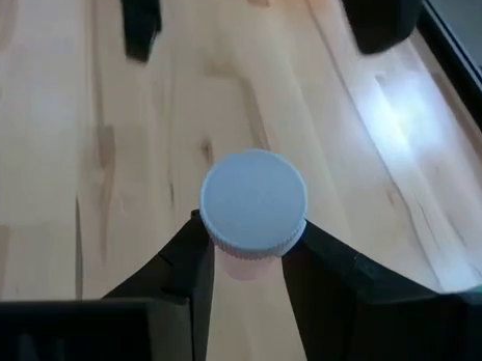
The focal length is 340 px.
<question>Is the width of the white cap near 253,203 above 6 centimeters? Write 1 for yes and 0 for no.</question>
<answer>0</answer>
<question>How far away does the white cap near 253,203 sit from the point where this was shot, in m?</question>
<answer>0.079</answer>
